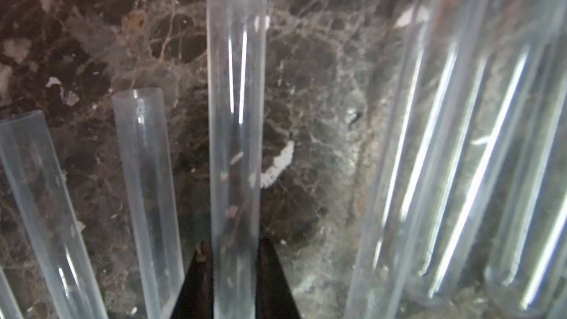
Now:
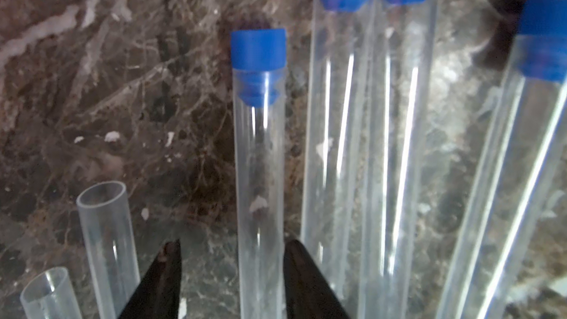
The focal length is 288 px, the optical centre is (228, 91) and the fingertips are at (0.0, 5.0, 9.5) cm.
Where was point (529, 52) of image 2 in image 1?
out of view
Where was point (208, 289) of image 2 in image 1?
[324, 132]
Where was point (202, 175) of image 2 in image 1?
out of view
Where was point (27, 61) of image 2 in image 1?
out of view
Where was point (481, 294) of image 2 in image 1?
out of view
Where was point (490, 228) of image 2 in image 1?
out of view
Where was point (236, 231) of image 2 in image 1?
[375, 56]
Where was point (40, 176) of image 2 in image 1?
out of view
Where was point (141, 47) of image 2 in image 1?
out of view
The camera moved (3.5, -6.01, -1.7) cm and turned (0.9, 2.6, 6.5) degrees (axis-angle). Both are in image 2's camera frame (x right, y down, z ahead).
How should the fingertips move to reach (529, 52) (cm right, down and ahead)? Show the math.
Same point in image 1: out of view, so can't triangulate
Depth ≈ 7.7 cm
Right of the camera = (x - centre x) × depth / focal length = (529 - 228) × 7.7 / 288 = 8.0 cm
Down from the camera = (y - centre y) × depth / focal length = (52 - 91) × 7.7 / 288 = -1.0 cm
From the fingertips = (right, down, depth) - fingertips = (8.0, -1.0, 7.7) - (0.0, 5.0, 9.5) = (8.0, -6.0, -1.8) cm
Between the fingers? no
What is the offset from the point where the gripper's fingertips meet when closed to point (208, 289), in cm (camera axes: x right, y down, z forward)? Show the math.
Same point in image 1: (324, 132)
Lens distortion: small
With the camera's turn undone = (324, 132) rotated by (-0.9, -2.6, -6.5) degrees = (314, 126)
Disparity in y = 126 - 289 = -163 px
Pixels from centre = 126 - 91 = 35 px
Depth = (focal length × move down - pixels from centre × move ahead) / disparity = (288 × (-6.01) - 35 × (-1.7)) / (-163) = (-1730.88 - (-59.5)) / (-163) = -1671.38 / (-163) = 10.3 cm
Right of the camera ≈ -0.7 cm
Down from the camera ≈ 6.7 cm
From the fingertips = (right, down, depth) - fingertips = (-0.7, 6.7, 10.3) - (0.0, 5.0, 9.5) = (-0.7, 1.7, 0.8) cm
Between the fingers? maybe
